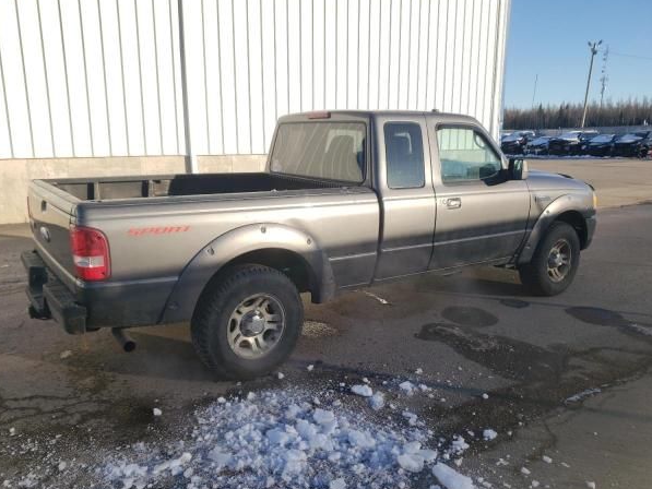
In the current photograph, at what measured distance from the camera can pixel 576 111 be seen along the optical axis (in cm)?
7851

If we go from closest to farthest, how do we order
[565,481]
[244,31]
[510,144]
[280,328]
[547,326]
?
[565,481] → [280,328] → [547,326] → [244,31] → [510,144]

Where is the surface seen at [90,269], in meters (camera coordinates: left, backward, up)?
(1.38, -3.06, -0.14)

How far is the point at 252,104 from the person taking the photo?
11342mm

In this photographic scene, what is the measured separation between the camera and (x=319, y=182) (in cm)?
468

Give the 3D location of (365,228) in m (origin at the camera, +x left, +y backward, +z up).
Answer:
(-0.31, -4.12, 0.12)

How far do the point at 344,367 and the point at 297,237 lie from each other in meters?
1.08

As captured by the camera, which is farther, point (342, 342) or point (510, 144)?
point (510, 144)

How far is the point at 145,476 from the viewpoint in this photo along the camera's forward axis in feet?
8.76

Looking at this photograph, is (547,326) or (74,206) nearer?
(74,206)

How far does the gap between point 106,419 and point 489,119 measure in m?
14.0

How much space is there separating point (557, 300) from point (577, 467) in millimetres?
3190

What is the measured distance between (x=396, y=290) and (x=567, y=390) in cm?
246

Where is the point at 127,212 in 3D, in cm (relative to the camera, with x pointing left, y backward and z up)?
(118, -310, 19)

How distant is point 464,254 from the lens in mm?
4919

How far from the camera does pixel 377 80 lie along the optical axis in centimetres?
1285

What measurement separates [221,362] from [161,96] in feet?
26.4

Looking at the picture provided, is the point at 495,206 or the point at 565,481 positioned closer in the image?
the point at 565,481

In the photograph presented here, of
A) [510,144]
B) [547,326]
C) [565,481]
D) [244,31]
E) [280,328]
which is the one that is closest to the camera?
[565,481]

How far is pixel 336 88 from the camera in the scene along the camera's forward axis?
40.5 feet

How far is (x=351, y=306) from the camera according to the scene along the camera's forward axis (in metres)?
5.43

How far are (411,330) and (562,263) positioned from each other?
2214mm

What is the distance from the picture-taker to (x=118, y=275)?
314 cm
